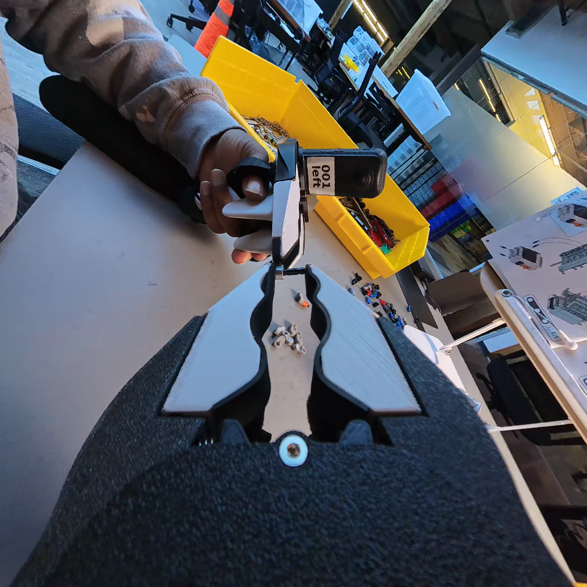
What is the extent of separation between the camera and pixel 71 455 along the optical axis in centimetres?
13.3

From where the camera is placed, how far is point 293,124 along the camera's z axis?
0.599 m

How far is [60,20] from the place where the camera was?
22.2 centimetres

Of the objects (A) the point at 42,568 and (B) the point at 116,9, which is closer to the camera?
(A) the point at 42,568

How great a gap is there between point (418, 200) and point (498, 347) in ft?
10.021

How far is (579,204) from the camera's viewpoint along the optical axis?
32.6 centimetres

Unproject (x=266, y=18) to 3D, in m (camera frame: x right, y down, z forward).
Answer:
(-0.210, -2.108, 1.888)

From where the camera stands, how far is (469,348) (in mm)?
3039

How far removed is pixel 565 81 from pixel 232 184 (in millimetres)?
5565

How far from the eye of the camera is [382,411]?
64 millimetres

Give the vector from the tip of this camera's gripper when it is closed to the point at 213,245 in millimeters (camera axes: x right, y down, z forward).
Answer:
(-90, -40, 125)

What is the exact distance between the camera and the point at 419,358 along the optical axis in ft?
0.259

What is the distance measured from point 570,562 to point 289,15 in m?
3.910

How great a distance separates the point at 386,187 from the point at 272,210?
588 millimetres

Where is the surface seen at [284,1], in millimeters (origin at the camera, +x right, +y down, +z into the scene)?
(-73, -2363, 1992)

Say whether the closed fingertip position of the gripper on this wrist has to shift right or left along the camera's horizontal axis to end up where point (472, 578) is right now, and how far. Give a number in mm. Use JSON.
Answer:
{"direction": "right", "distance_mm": 27}

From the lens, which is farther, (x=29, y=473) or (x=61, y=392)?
(x=61, y=392)

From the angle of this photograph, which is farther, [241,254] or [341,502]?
[241,254]

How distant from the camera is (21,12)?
0.721ft

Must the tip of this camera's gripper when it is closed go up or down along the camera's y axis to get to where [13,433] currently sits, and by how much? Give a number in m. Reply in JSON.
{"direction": "down", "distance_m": 0.085}

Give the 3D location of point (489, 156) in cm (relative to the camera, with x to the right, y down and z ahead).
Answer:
(315.9, -221.7, 397.4)

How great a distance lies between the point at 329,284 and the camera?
11.6 centimetres

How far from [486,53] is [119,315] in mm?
6684

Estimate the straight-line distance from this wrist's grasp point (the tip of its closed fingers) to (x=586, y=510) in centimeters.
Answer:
215.8

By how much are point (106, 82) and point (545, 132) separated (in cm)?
564.2

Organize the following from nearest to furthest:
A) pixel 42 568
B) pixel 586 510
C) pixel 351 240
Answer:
1. pixel 42 568
2. pixel 351 240
3. pixel 586 510

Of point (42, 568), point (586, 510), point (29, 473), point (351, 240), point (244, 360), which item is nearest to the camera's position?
point (42, 568)
